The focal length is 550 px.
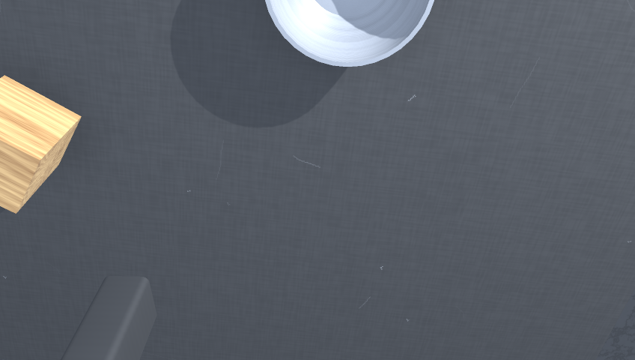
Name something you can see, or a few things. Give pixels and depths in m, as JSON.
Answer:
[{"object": "block", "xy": [29, 141], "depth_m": 0.372}]

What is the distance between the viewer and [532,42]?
0.388 meters

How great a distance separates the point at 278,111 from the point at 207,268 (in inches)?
6.71

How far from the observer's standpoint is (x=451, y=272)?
1.627 feet

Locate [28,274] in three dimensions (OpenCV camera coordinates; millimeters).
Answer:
(-266, 87, 507)

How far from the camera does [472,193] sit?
45.3cm

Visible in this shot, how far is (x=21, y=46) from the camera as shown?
398 millimetres

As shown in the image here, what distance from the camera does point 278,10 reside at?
0.354 meters

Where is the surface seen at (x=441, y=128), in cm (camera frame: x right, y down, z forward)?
(9.5, -3.9, 42.4)

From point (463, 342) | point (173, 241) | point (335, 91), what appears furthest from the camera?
point (463, 342)

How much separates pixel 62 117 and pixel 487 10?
317mm

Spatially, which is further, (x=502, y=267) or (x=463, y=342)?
(x=463, y=342)

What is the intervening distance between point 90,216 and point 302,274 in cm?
19.1

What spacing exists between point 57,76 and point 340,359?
1.206 ft

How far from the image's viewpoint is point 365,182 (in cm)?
45.0

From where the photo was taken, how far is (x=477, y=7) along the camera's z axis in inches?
14.84

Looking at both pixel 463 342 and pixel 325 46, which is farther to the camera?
pixel 463 342

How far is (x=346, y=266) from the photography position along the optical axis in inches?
19.49
